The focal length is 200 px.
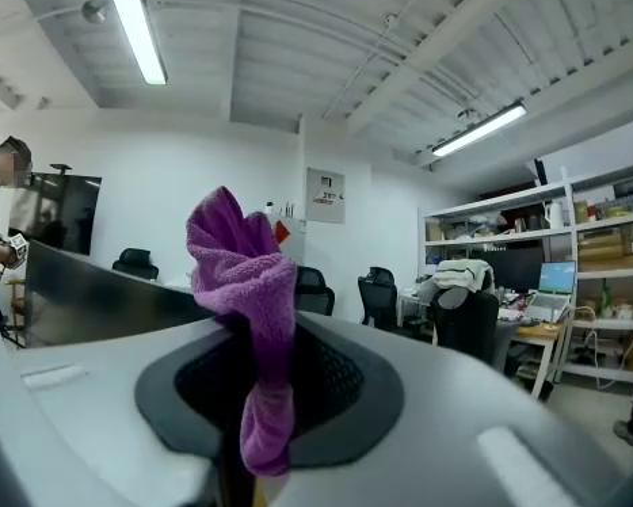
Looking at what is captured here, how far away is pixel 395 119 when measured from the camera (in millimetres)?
2059

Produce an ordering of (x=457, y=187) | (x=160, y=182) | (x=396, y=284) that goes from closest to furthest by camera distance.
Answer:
(x=160, y=182)
(x=396, y=284)
(x=457, y=187)

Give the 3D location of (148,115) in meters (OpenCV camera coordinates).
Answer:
(-1.782, -1.427, 1.394)

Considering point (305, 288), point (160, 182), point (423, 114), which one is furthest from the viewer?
point (423, 114)

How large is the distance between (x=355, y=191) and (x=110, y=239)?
8.537 feet

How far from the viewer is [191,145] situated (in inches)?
64.33

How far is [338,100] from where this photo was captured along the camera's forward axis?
5.697 ft

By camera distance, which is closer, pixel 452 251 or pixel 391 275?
pixel 391 275

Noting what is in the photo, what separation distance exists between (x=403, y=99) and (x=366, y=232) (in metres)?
1.485

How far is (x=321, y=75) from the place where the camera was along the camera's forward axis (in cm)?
141.9

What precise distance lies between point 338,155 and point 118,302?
7.510 ft

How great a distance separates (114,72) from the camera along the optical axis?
86.8 cm

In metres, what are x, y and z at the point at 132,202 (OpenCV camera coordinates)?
(-1.762, -0.423, 1.431)

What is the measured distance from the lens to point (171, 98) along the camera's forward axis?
4.802 ft

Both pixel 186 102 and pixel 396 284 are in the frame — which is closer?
pixel 186 102

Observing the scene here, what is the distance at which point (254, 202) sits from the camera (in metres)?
1.931

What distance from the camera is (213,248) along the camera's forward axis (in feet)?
0.326

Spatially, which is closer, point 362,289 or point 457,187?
point 362,289

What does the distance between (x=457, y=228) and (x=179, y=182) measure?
3549 mm

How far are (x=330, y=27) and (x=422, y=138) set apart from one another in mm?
1999

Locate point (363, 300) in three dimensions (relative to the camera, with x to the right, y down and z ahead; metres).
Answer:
(0.455, 0.451, 1.987)

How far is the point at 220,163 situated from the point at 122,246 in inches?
50.85

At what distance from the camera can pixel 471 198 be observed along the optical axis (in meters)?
3.473
